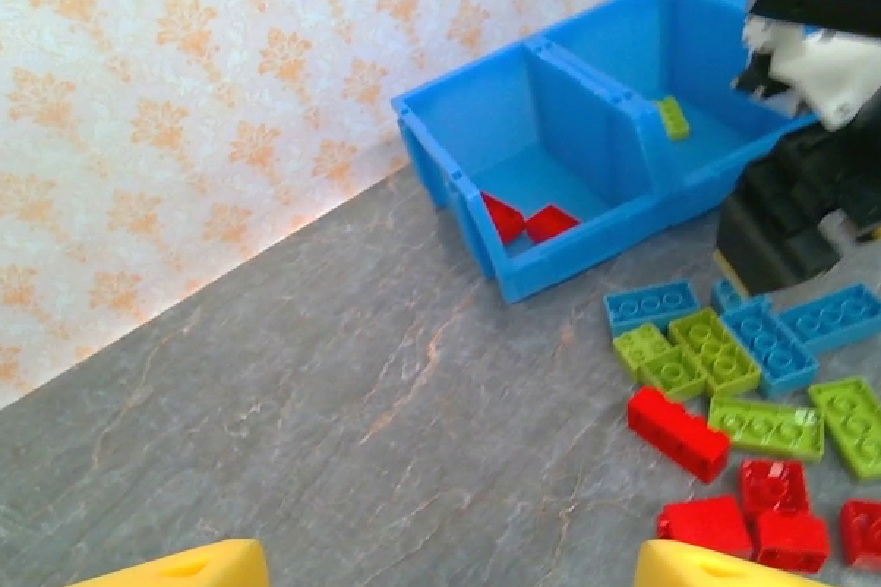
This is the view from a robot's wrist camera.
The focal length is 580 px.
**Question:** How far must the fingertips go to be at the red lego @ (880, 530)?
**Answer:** From the end effector fingertips to the red lego @ (880, 530) it is 316 millimeters.

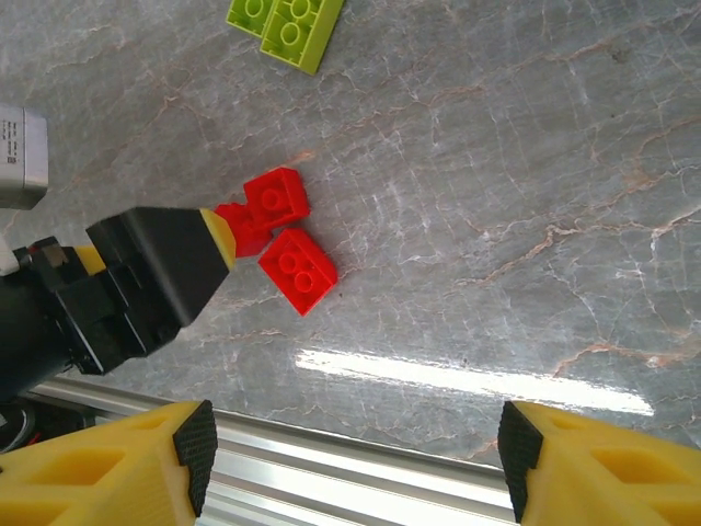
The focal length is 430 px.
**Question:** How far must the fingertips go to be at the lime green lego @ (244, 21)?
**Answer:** From the end effector fingertips to the lime green lego @ (244, 21) it is 267 millimeters.

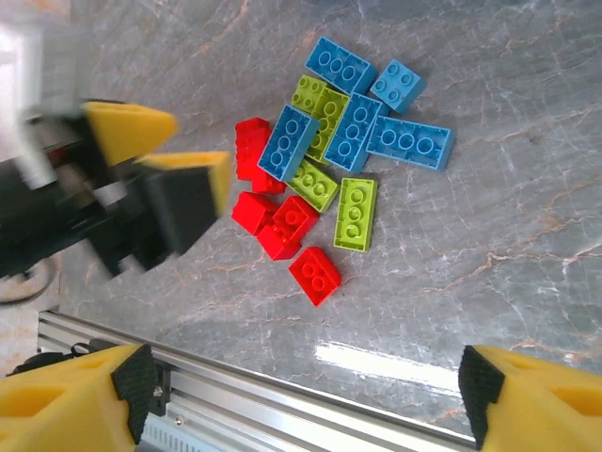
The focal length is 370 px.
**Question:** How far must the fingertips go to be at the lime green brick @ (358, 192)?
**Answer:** From the end effector fingertips to the lime green brick @ (358, 192) it is 252 millimeters.

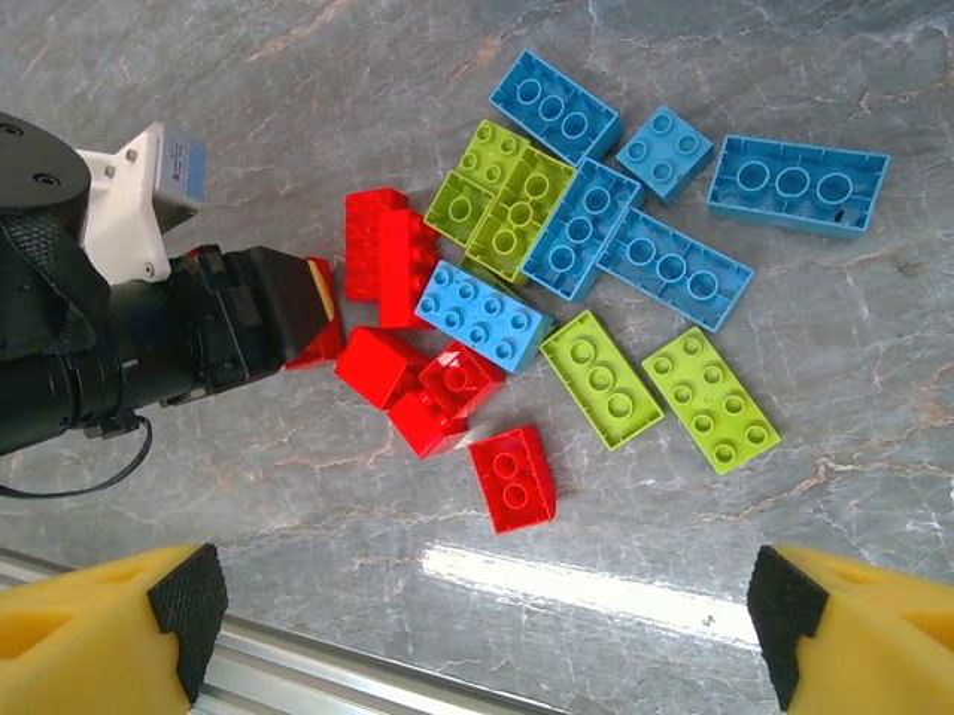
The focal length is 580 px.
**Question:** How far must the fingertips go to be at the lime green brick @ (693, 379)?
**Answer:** From the end effector fingertips to the lime green brick @ (693, 379) it is 205 millimeters.

